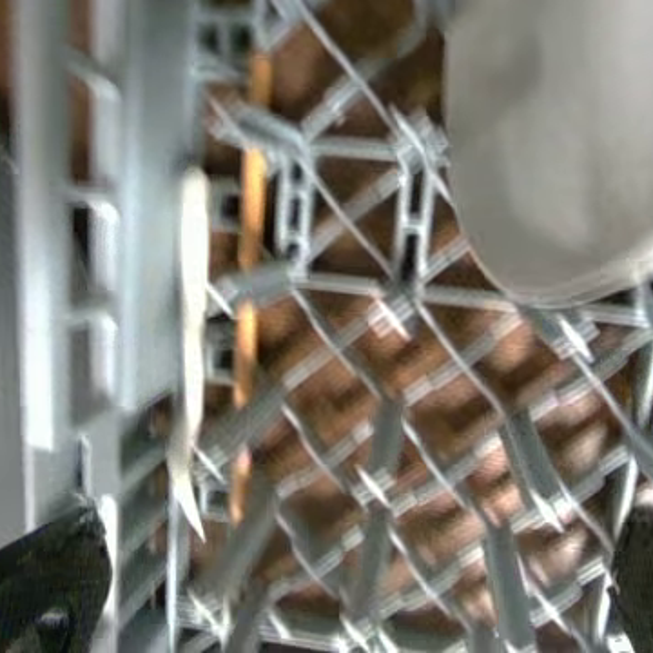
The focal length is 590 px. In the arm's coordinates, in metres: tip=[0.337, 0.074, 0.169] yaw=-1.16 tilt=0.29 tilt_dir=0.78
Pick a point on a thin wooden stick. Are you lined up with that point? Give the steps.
Thin wooden stick: pixel (253, 204)
Spot straight below the gripper: (406, 344)
Offset right in the picture: about -0.064 m
Offset up in the picture: about 0.061 m
Picture right, in the arm's axes = (cos(yaw), sin(yaw)) = (cos(-1.16), sin(-1.16)) = (0.399, -0.917)
Picture up, in the arm's axes = (-sin(yaw), cos(yaw)) = (0.917, 0.399)
Move = offset right * picture right + offset up * picture up = -0.064 * (0.399, -0.917) + 0.061 * (0.917, 0.399) = (0.030, 0.083) m
New position = tip + move = (0.337, 0.074) + (0.030, 0.083) = (0.367, 0.157) m
Distance to move = sqrt(0.030^2 + 0.083^2) = 0.088 m
Lined up (within 0.02 m)? 0.088 >= 0.02, so no
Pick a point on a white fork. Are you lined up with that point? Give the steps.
White fork: pixel (189, 363)
Spot straight below the gripper: (406, 344)
Offset right in the picture: about -0.097 m
Offset up in the picture: about -0.009 m
Picture right, in the arm's axes = (cos(yaw), sin(yaw)) = (cos(-1.16), sin(-1.16)) = (0.399, -0.917)
Picture up, in the arm's axes = (-sin(yaw), cos(yaw)) = (0.917, 0.399)
Move = offset right * picture right + offset up * picture up = -0.097 * (0.399, -0.917) + (-0.009) * (0.917, 0.399) = (-0.047, 0.085) m
New position = tip + move = (0.337, 0.074) + (-0.047, 0.085) = (0.290, 0.159) m
Distance to move = sqrt((-0.047)^2 + 0.085^2) = 0.097 m
Lined up (within 0.02 m)? 0.097 >= 0.02, so no
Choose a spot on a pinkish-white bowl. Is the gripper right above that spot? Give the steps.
Pinkish-white bowl: pixel (623, 126)
Spot straight below the gripper: (406, 344)
Offset right in the picture: about 0.050 m
Offset up in the picture: about 0.071 m
Picture right, in the arm's axes = (cos(yaw), sin(yaw)) = (cos(-1.16), sin(-1.16)) = (0.399, -0.917)
Picture up, in the arm's axes = (-sin(yaw), cos(yaw)) = (0.917, 0.399)
Move = offset right * picture right + offset up * picture up = 0.050 * (0.399, -0.917) + 0.071 * (0.917, 0.399) = (0.085, -0.018) m
New position = tip + move = (0.337, 0.074) + (0.085, -0.018) = (0.422, 0.056) m
Distance to move = sqrt(0.085^2 + (-0.018)^2) = 0.087 m
Lined up (within 0.02 m)? 0.087 >= 0.02, so no
